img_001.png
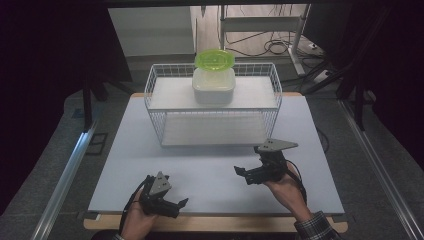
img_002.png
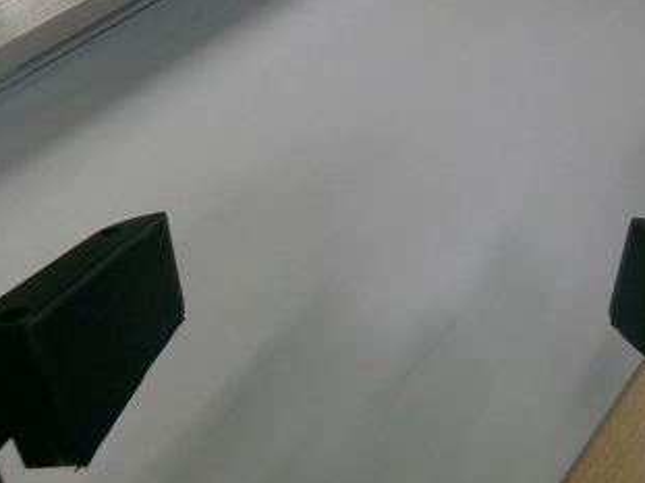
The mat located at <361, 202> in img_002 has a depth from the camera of six inches.
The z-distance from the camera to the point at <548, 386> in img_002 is five inches.
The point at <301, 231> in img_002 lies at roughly six inches from the camera.
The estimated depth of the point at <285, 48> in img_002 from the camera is eight inches.
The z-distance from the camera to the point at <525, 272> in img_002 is five inches.
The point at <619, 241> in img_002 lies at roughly five inches from the camera.
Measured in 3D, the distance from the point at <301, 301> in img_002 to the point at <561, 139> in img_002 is four inches.
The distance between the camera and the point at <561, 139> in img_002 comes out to six inches.
